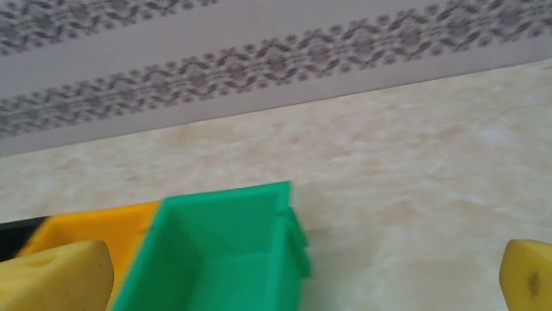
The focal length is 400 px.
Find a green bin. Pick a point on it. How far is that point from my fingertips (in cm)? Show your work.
Where the fingertips would meet: at (307, 260), depth ≈ 9.3 cm
Green bin: at (214, 282), depth ≈ 35.7 cm
Forward = object depth - fingertip depth = 35.7 - 9.3 = 26.4 cm
Right of the fingertips ≈ -8.2 cm
Down from the fingertips ≈ 12.0 cm
Total distance = sqrt(forward^2 + right^2 + down^2) = sqrt(26.4^2 + (-8.2)^2 + 12.0^2) = 30.1 cm
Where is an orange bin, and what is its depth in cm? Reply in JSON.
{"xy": [121, 227], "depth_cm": 36.3}
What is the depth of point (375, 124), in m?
0.488
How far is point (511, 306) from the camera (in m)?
0.091
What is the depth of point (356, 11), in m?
0.493
